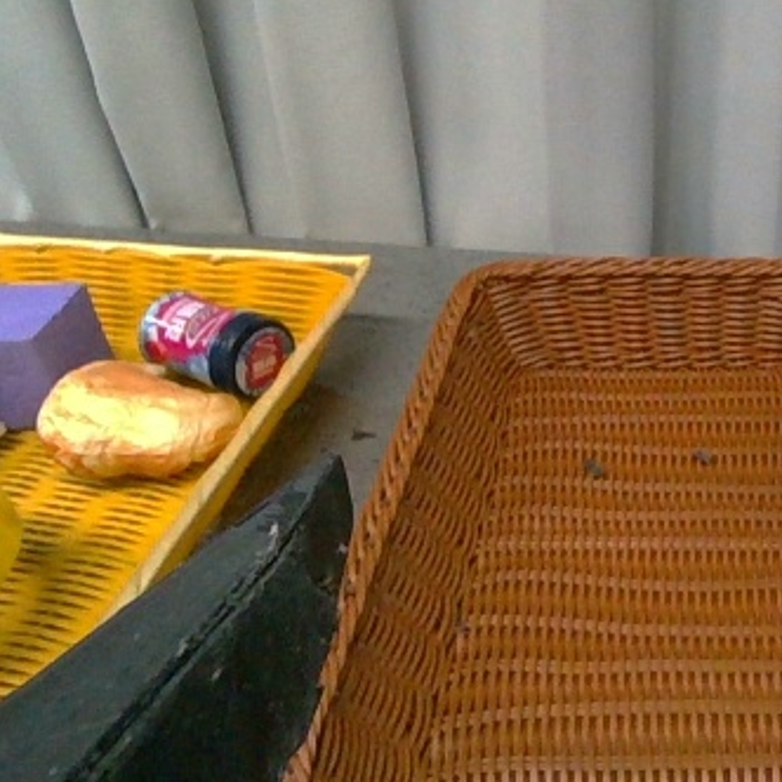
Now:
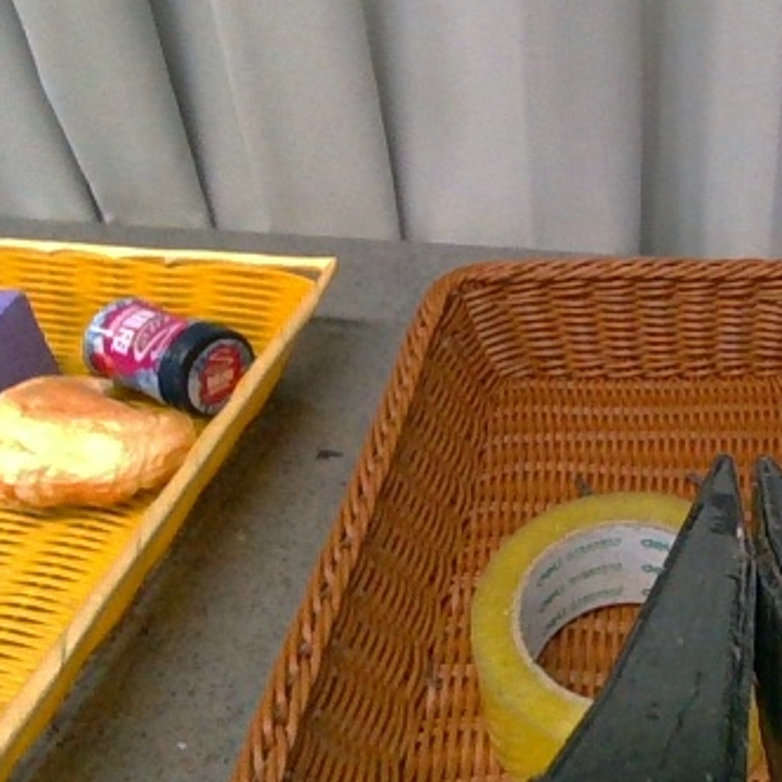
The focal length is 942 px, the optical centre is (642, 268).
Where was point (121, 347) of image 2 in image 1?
[173, 335]
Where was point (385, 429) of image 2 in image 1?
[418, 405]
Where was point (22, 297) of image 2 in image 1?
[83, 289]
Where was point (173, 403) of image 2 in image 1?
[221, 387]
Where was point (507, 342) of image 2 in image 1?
[528, 334]
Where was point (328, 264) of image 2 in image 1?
[363, 261]
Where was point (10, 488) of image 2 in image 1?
[78, 457]
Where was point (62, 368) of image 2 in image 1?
[118, 356]
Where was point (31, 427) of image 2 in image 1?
[96, 402]
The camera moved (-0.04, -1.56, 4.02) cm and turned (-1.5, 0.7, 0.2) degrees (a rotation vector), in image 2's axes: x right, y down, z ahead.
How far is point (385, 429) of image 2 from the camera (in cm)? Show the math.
Same point in image 1: (418, 405)
Lens distortion: small
With the camera's turn undone = (418, 405) rotated by (1.5, -0.7, -0.2) degrees = (407, 381)
Disparity in y = 381 - 429 = -48 px
Pixels from centre = 381 - 268 = 113 px
Depth = (focal length · move down - pixels from centre · move ahead) / disparity = (942 · (-1.56) - 113 · 4.02) / (-48) = (-1469.52 - 454.26) / (-48) = -1923.78 / (-48) = 40.1 cm
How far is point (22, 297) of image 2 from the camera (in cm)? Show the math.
Same point in image 1: (83, 289)
Lens distortion: small
With the camera's turn undone = (83, 289) rotated by (1.5, -0.7, -0.2) degrees = (68, 266)
Disparity in x = 68 - 22 = 46 px
Pixels from centre = 68 - 642 = -574 px
Depth = (focal length · move right - pixels from centre · move ahead) / disparity = (942 · (-0.04) - (-574) · 4.02) / 46 = (-37.68 - (-2307.48)) / 46 = 2269.8 / 46 = 49.3 cm
